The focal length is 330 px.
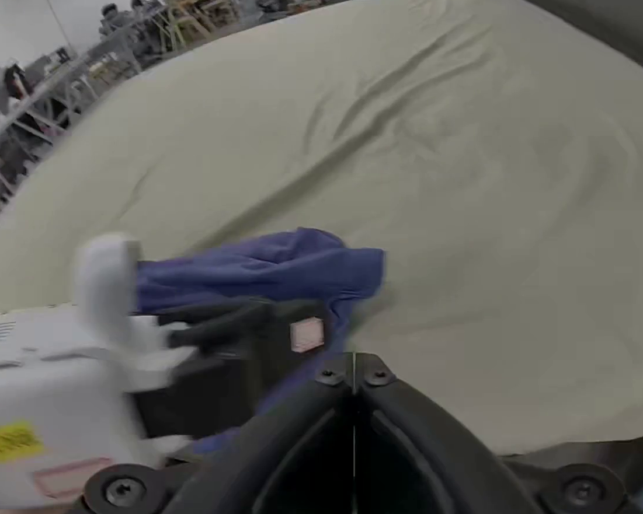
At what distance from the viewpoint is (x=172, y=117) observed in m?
0.74

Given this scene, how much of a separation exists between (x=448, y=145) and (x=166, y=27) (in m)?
5.39

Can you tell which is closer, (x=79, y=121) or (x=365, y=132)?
(x=365, y=132)

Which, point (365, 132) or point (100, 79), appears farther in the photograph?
point (100, 79)

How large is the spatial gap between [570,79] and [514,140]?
9.09 inches

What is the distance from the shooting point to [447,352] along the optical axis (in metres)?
0.24

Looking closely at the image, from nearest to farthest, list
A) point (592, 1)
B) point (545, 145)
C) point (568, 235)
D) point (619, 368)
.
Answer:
point (619, 368) → point (568, 235) → point (545, 145) → point (592, 1)

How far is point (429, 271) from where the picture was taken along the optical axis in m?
0.29

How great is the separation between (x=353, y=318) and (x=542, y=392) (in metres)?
0.17

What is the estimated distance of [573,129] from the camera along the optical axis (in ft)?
1.08

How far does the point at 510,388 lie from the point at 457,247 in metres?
0.14

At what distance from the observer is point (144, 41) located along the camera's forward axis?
12.673ft

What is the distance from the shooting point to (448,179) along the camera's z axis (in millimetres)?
347

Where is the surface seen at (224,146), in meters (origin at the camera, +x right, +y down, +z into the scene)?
(-0.173, -0.189, 0.544)

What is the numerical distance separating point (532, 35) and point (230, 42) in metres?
1.13

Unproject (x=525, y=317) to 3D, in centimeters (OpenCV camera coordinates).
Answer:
(16.3, 5.4, 23.4)

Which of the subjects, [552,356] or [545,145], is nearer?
[552,356]

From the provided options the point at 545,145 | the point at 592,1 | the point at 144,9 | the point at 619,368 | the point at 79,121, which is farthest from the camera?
the point at 144,9

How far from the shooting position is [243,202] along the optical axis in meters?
0.43

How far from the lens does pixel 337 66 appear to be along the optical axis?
0.63 metres

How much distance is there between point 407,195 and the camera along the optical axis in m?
0.35

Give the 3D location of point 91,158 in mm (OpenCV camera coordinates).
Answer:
(-672, -256, 790)

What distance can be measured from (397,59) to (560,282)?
0.55 m
